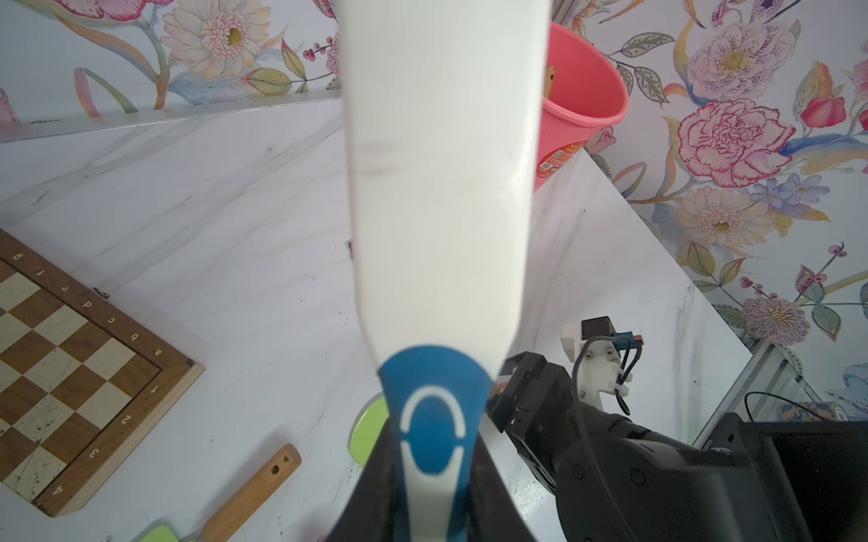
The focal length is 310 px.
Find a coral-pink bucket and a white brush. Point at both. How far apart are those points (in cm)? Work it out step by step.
Coral-pink bucket: pixel (574, 125), depth ≈ 37.9 cm
White brush: pixel (444, 63), depth ≈ 4.6 cm
Difference in the image plane ≈ 22.2 cm
Depth difference = 37.9 − 4.6 = 33.3 cm
Distance = √(difference in the image plane² + depth difference²) = √(22.2² + 33.3²) = 40.0 cm
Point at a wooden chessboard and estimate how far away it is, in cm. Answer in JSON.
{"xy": [95, 377], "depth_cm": 25.6}
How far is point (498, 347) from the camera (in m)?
0.06
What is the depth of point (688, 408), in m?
0.45
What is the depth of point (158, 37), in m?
0.38
